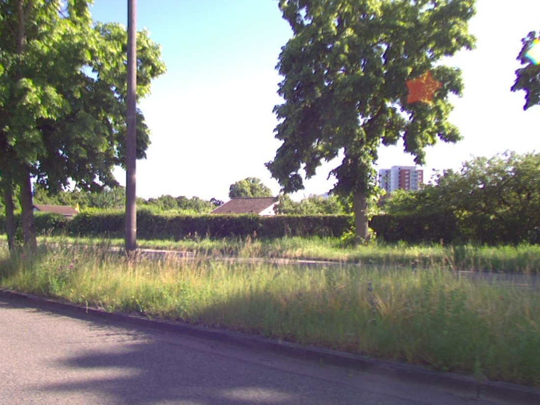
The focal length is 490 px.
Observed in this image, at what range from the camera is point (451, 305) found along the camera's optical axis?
19.2ft

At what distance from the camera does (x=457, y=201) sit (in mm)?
26922

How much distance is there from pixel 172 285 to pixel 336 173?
16.7 m

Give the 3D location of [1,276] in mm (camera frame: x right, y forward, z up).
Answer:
(-5723, 9810, -1532)

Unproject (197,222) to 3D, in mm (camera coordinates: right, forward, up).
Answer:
(-5396, 36143, -1433)

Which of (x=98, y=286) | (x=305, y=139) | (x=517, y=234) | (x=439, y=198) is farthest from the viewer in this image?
(x=439, y=198)

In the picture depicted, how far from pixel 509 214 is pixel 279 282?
27652 mm

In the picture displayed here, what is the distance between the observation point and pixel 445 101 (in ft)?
69.9

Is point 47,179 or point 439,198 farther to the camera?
point 439,198

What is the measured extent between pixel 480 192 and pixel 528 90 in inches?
329

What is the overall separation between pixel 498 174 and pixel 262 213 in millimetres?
15290

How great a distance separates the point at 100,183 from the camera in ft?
44.3

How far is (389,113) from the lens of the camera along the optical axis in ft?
76.1

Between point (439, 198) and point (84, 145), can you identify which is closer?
point (84, 145)

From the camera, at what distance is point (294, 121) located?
22.9 metres

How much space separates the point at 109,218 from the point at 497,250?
3097 cm

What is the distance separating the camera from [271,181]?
23918 mm

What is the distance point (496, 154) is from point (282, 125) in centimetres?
1208

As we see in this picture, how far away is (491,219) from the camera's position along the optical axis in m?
31.4

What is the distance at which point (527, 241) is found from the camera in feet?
84.4

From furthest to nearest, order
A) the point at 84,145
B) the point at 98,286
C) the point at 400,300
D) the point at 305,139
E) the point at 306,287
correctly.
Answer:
1. the point at 305,139
2. the point at 84,145
3. the point at 98,286
4. the point at 306,287
5. the point at 400,300

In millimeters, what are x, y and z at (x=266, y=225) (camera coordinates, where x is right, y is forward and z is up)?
(-302, 33284, -1479)

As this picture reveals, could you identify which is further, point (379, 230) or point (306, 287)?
point (379, 230)
